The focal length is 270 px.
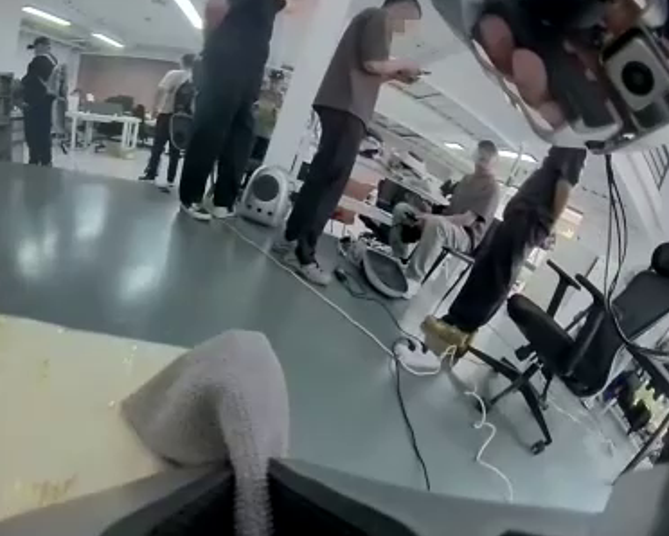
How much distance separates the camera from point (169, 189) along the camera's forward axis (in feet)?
6.445

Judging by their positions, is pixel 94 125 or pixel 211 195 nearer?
pixel 211 195

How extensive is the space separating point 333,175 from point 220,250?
2.237ft

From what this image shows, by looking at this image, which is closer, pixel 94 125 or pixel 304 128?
pixel 304 128

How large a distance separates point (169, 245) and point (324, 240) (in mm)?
1269

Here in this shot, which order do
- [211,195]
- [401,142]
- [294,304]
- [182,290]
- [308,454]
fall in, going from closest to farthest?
[308,454]
[182,290]
[294,304]
[211,195]
[401,142]

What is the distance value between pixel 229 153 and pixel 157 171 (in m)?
2.083

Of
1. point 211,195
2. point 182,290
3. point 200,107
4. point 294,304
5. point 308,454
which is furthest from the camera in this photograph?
point 211,195

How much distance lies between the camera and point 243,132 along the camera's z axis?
5.320 ft

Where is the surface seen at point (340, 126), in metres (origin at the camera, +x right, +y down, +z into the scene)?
(0.054, -0.671, 1.305)

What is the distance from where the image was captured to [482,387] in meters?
1.320

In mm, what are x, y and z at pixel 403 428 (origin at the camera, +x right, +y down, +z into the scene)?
(245, 490, 786)

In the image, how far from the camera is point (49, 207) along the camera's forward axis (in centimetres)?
102.0

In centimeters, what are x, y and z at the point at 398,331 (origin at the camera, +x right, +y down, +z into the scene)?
(32.6, 30.8, 137.4)

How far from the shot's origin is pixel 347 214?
3208 mm

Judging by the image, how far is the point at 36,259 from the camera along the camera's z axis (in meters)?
0.648

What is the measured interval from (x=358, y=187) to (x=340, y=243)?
118.6cm

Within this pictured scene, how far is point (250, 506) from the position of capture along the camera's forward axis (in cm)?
6.9

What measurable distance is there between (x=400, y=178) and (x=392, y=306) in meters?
1.316

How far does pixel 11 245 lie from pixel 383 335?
1.716 meters

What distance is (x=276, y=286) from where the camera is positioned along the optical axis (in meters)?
1.218

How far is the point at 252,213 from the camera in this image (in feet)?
6.193
